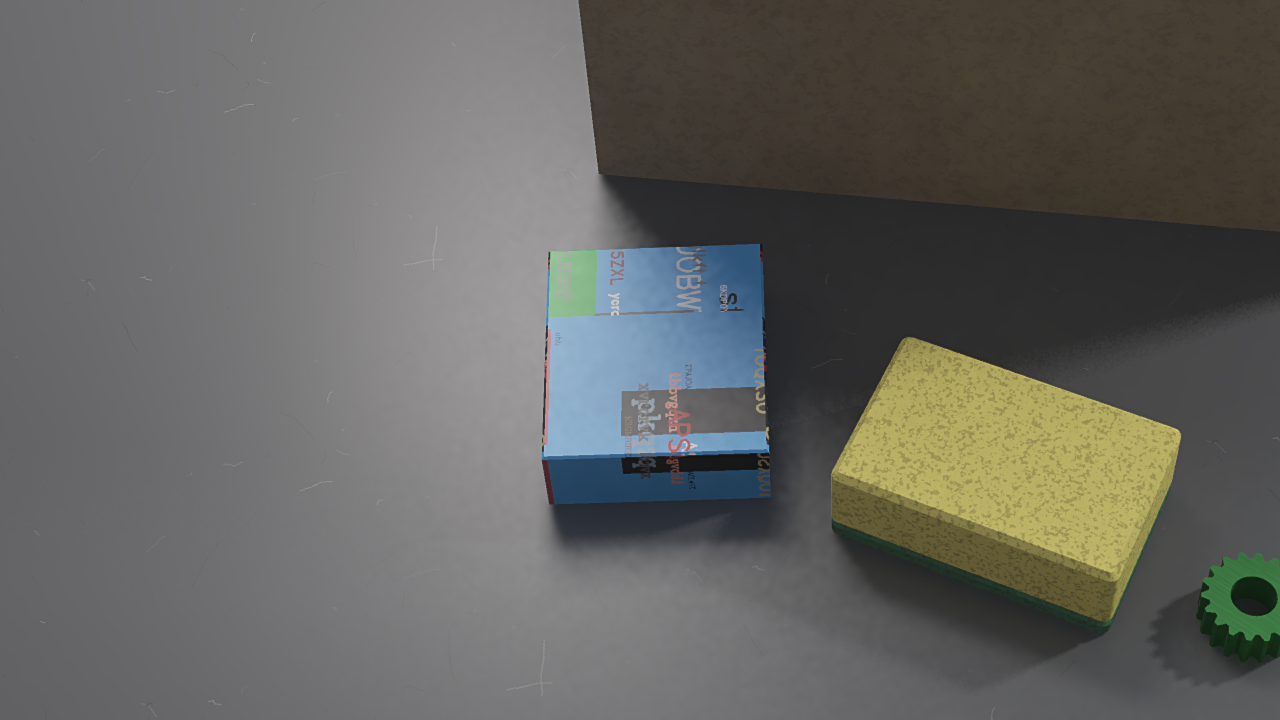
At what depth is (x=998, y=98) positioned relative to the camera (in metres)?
0.809

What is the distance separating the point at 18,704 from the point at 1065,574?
325 mm

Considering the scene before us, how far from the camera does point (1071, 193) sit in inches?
33.10

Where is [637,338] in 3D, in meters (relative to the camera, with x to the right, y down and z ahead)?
(-0.001, -0.007, 0.795)

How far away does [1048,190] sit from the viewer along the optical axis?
841 millimetres

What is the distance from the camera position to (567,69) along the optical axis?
0.905 metres

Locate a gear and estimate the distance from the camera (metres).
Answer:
(1233, 621), 0.735 metres

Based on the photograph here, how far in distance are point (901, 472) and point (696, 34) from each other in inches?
6.52

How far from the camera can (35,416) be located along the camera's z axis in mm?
825

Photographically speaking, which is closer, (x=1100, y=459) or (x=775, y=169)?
(x=1100, y=459)

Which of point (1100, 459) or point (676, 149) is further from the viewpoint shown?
point (676, 149)

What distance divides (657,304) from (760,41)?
3.68 inches

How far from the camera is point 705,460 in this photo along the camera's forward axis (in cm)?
76.9

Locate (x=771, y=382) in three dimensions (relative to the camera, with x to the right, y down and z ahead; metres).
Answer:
(0.044, 0.008, 0.815)

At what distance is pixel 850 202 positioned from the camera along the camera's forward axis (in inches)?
33.81

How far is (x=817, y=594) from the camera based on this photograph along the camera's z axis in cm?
76.5

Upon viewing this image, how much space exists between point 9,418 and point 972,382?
0.324m

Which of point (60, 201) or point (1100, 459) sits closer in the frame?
point (1100, 459)
